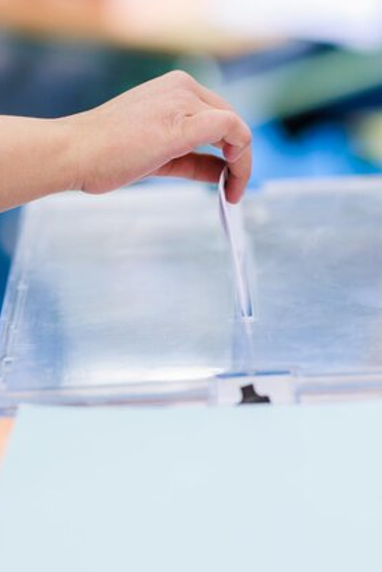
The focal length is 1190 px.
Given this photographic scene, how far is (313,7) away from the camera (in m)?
2.99

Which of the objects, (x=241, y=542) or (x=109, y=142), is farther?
(x=109, y=142)

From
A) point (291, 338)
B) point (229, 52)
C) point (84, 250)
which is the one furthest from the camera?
point (229, 52)

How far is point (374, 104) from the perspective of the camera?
3.59 m

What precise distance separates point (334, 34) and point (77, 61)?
0.68 m

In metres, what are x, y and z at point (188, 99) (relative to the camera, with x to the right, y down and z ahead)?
(0.00, -0.13, 0.85)

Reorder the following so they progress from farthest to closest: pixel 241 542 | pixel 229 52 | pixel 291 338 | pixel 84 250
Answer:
pixel 229 52
pixel 84 250
pixel 291 338
pixel 241 542

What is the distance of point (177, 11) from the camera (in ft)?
9.86

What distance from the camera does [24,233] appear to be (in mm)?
1002

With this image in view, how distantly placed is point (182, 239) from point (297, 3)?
2061mm

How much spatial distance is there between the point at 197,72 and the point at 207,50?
0.10 metres

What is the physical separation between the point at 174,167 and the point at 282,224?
0.11 meters

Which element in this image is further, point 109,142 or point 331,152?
point 331,152

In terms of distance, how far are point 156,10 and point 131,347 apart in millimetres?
2405

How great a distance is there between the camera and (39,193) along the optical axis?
32.8 inches

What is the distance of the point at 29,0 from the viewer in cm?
316

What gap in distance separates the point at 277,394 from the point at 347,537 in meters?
0.14

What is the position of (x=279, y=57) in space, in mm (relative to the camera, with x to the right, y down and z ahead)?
(244, -627, 3240)

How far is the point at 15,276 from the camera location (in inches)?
35.9

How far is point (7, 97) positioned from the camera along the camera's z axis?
3.23 m

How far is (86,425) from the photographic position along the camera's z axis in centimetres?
72

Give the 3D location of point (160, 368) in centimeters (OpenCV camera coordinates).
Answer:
(-2, 5, 75)

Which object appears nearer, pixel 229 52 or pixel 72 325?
pixel 72 325
